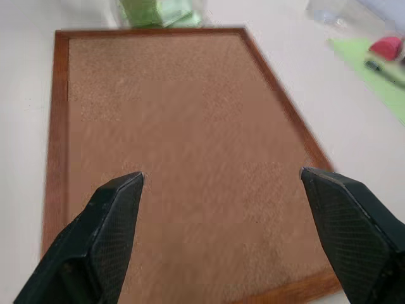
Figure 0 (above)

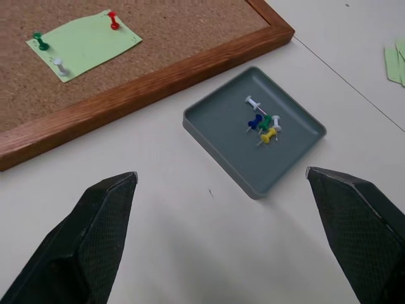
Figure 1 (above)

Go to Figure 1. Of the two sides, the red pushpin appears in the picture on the left.
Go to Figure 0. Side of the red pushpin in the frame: right.
